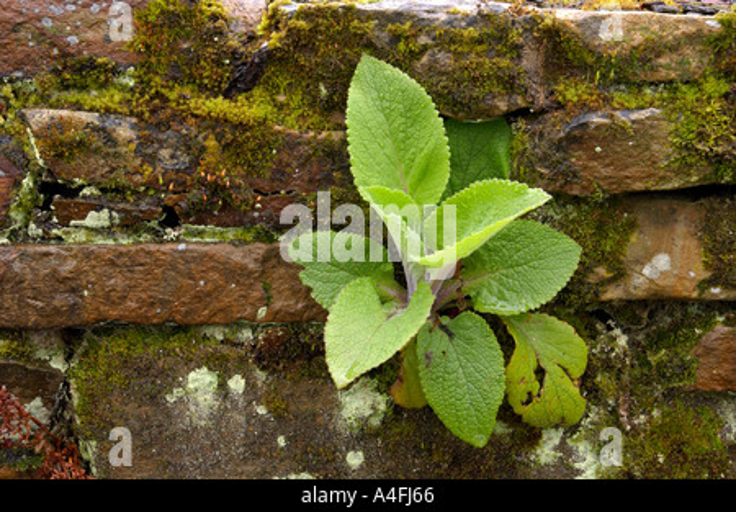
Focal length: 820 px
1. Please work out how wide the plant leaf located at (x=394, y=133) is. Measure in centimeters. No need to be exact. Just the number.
6
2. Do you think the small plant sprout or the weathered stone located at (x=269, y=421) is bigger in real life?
weathered stone
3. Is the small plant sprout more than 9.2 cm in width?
yes
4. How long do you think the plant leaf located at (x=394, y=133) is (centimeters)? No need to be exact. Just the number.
10
